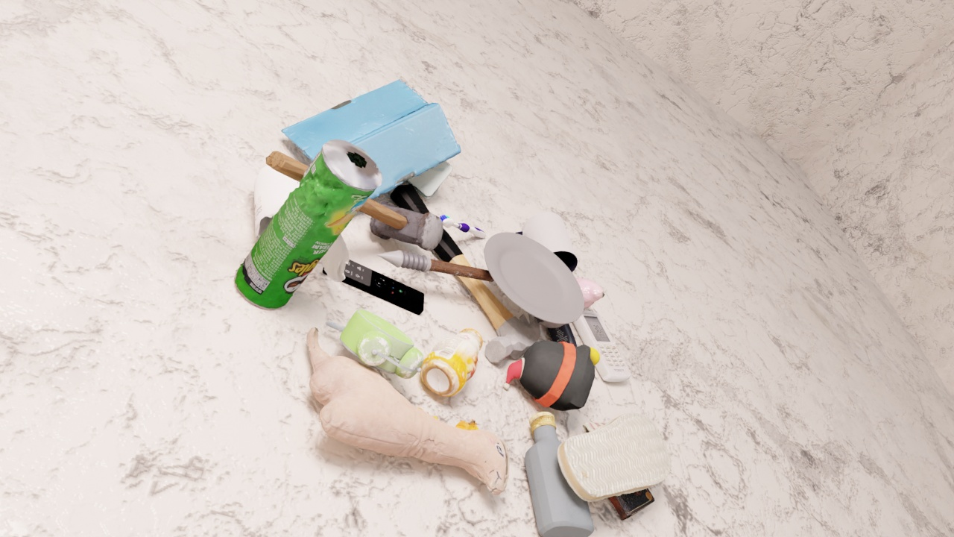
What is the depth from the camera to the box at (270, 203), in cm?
86.6
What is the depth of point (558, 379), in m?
0.921
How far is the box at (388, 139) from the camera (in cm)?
103.6
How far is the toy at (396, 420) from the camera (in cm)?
79.4
